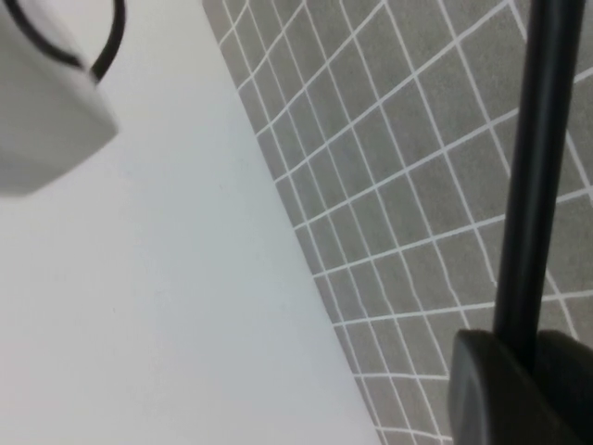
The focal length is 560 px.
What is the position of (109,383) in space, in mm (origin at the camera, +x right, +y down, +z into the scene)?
(-145, 122, 445)

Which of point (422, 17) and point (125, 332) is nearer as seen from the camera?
point (422, 17)

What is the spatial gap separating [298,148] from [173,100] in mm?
126

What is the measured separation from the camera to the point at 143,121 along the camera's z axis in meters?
0.497

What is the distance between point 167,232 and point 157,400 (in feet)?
0.461

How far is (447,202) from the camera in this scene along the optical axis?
1.132ft

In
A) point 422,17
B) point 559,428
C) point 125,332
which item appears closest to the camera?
point 559,428

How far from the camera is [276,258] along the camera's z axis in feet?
1.759

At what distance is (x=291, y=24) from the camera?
1.477 ft

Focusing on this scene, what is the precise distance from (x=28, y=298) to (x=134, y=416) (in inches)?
4.87

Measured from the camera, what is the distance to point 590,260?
0.885 feet

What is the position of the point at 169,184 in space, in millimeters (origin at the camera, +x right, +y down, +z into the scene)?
(-110, -40, 499)

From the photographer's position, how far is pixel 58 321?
435 millimetres

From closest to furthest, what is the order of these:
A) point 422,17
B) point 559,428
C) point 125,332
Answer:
point 559,428 → point 422,17 → point 125,332

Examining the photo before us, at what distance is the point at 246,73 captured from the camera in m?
0.537

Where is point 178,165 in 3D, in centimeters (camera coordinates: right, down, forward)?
(-10.4, -5.8, 50.6)

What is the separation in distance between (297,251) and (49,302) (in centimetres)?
22.7

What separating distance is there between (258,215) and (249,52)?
15.2 cm

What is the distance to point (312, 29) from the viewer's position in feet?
1.400

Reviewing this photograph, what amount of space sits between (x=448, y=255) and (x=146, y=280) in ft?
0.836

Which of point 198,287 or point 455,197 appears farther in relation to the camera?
point 198,287

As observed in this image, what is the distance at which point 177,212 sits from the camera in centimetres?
49.8
